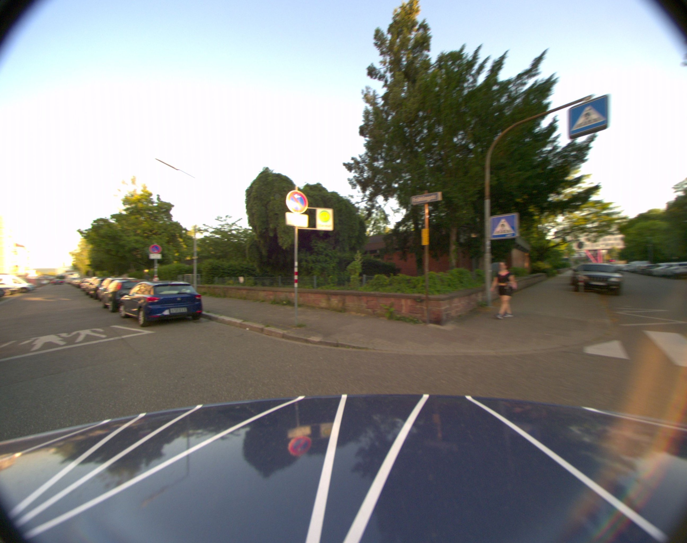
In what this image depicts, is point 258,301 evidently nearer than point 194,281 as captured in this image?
Yes

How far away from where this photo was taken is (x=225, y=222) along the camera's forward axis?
1736 cm

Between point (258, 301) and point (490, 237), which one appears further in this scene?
point (258, 301)

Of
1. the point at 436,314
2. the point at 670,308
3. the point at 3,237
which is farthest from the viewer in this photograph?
the point at 3,237

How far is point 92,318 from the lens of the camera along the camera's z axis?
10.2 meters

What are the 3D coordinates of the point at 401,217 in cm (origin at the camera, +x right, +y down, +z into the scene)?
(352, -354, 1507)

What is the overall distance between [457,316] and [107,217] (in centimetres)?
4128

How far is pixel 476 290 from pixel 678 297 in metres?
12.1

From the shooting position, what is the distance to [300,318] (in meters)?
8.16

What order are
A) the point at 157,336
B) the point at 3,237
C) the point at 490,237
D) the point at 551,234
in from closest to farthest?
the point at 157,336 < the point at 490,237 < the point at 551,234 < the point at 3,237

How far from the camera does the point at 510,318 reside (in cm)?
722

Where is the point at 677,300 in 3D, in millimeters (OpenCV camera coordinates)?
(15076, 1199, 10919)

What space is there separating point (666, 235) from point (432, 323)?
60057mm

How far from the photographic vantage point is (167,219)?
35.2 m

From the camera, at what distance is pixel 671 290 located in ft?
47.5

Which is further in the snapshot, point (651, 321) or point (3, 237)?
point (3, 237)

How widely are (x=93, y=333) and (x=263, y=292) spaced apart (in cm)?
566

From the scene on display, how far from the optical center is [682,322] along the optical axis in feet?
23.2

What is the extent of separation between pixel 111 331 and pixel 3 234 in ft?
239

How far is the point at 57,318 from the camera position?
10565mm

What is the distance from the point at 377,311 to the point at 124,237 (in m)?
35.2

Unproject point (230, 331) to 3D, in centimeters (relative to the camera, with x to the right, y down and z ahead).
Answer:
(-352, 176, 745)

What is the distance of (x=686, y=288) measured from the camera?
15331 millimetres
